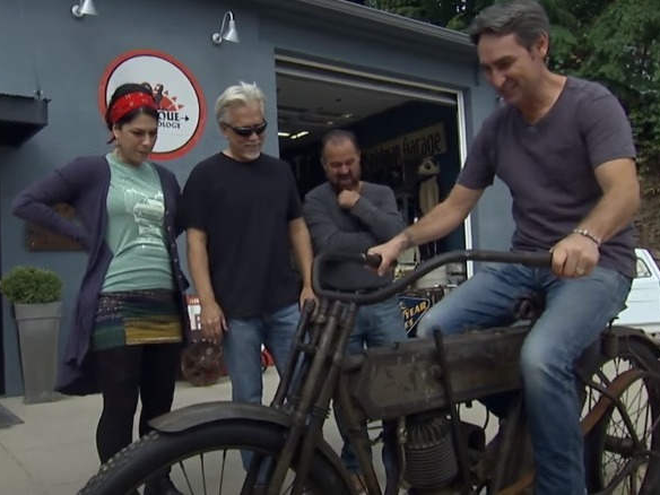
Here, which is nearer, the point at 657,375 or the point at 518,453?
the point at 518,453

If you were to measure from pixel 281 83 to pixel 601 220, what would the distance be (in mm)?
8455

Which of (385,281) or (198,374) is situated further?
(198,374)

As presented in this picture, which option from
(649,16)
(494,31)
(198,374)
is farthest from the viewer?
(649,16)

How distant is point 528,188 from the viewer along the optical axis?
269cm

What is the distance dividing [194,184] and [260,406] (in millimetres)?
1354

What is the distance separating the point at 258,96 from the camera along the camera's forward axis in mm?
3081

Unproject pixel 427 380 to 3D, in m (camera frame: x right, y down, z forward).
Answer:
(0.31, 0.42, 2.34)

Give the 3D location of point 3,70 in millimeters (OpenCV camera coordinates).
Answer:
(-3035, -1647, 6680)

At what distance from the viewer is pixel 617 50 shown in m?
13.4

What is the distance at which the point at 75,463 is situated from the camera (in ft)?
14.0

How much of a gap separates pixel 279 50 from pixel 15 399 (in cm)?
494

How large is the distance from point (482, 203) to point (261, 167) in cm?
819

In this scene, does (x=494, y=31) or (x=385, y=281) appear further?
(x=385, y=281)

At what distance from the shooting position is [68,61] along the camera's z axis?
278 inches

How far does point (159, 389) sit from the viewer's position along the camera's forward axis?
9.75 feet

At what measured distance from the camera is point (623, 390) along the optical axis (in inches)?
114

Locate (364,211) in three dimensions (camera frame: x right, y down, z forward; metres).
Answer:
(0.16, -0.17, 3.49)

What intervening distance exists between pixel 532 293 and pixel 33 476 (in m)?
2.98

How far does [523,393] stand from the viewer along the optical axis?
2501 mm

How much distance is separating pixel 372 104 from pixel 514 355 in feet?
34.1

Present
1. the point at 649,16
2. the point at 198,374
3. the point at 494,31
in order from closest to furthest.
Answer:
the point at 494,31 → the point at 198,374 → the point at 649,16

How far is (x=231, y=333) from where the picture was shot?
3129 mm
